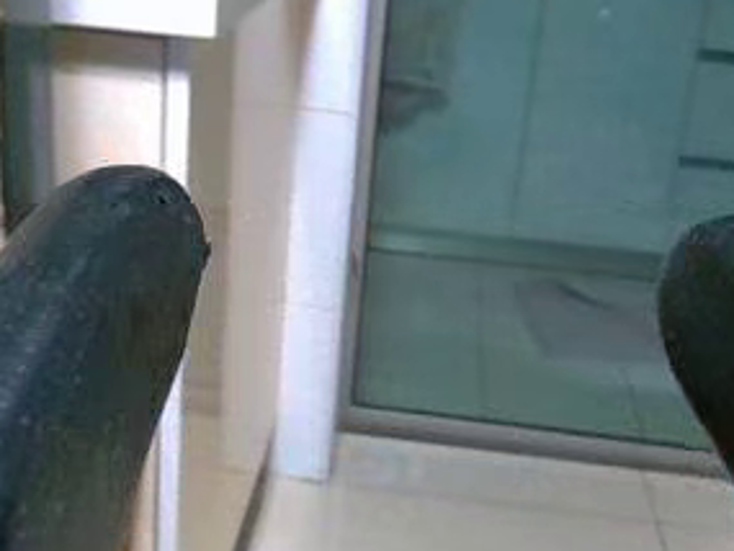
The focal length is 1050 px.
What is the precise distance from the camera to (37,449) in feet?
0.206

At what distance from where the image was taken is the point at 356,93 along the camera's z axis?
3.795ft

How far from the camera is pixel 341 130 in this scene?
1173mm

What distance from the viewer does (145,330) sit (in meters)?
0.083

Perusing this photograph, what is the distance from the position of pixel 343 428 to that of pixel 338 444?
0.101ft

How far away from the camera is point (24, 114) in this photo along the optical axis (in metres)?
0.547

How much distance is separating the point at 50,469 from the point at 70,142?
0.730 meters

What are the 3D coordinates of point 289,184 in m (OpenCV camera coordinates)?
(-0.089, -0.103, 1.171)

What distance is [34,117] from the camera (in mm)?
566

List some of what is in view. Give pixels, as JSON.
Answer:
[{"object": "glass door", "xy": [614, 83]}]

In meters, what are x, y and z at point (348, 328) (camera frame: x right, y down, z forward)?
(-0.025, 0.066, 1.328)

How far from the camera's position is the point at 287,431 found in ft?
4.359

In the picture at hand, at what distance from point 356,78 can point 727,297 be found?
3.556 ft

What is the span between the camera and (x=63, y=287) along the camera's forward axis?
7.4 cm
